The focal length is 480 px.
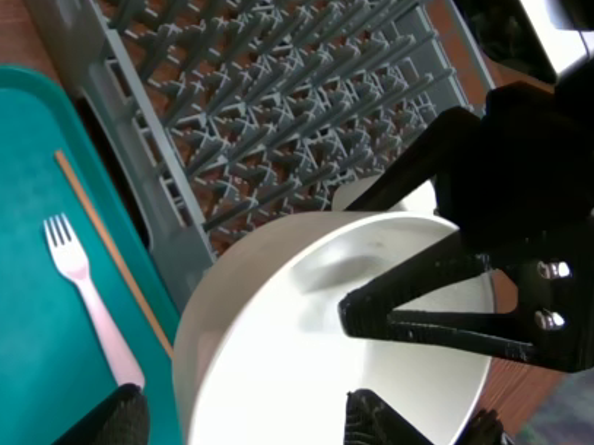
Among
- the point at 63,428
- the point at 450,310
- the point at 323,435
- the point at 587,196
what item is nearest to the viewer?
the point at 587,196

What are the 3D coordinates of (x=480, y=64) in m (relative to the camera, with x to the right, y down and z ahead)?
(0.239, -0.207, 0.658)

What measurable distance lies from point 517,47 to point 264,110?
0.410m

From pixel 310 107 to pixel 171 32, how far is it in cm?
19.1

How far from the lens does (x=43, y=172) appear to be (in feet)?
1.247

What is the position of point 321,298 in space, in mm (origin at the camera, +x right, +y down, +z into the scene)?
(9, 30, 185)

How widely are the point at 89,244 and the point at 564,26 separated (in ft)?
1.182

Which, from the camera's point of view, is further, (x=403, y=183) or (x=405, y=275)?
(x=403, y=183)

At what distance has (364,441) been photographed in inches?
3.24

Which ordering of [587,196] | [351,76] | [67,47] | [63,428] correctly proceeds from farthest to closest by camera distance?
[351,76], [67,47], [63,428], [587,196]

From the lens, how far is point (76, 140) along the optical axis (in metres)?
0.396

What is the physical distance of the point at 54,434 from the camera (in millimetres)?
337

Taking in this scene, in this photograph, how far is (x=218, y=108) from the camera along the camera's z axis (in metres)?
0.479

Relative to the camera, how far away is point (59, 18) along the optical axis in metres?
0.377

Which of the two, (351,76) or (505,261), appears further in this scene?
(351,76)

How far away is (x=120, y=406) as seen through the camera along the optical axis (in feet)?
0.251

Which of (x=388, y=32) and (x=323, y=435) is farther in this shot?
(x=388, y=32)

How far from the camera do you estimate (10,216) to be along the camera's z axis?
357 mm

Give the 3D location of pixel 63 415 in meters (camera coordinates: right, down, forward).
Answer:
(-0.180, 0.149, 0.343)

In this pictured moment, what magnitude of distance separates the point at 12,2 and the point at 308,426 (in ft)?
1.444

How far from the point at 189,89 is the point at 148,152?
7.5cm

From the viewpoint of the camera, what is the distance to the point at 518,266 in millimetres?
156

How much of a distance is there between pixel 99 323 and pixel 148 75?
0.784 feet
